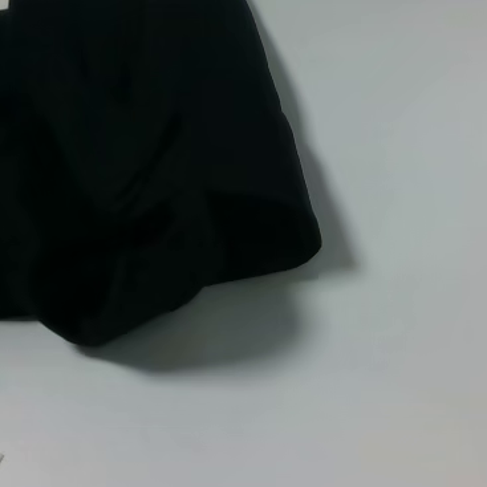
[request] how far is the hand from the garment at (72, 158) at the finger tips
[centimeters] Reply in plain English.
[reply] 34.2 cm away.
